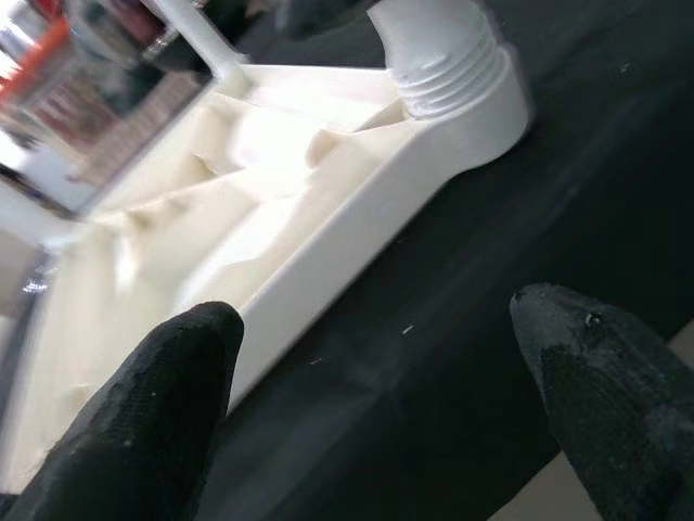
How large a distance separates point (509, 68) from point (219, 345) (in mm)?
183

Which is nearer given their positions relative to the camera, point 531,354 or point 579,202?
point 531,354

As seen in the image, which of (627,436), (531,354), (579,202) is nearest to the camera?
(627,436)

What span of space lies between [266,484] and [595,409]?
0.542 feet

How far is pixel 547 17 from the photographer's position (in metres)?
0.27

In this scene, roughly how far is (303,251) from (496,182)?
0.10m

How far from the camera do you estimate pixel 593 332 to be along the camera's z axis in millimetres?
71

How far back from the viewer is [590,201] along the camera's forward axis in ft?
0.62

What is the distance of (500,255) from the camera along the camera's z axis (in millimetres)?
188

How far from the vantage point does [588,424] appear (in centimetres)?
7.3

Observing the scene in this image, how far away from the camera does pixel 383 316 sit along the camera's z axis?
8.15 inches

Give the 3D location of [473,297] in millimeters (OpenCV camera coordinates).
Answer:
(51, 17, 188)

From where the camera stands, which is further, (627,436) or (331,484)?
(331,484)

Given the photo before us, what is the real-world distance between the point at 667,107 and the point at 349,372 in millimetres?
176

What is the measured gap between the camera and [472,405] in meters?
0.20

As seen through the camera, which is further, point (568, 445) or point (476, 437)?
point (476, 437)

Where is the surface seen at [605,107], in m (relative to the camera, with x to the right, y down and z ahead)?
(0.112, -0.066, 0.196)

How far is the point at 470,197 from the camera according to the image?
21.3cm

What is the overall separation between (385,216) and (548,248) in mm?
75

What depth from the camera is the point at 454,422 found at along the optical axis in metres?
0.20

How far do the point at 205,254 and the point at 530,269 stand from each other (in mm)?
221

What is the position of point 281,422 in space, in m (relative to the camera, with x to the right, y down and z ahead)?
(-0.033, 0.077, 0.208)

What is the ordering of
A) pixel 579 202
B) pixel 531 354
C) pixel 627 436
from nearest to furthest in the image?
pixel 627 436, pixel 531 354, pixel 579 202
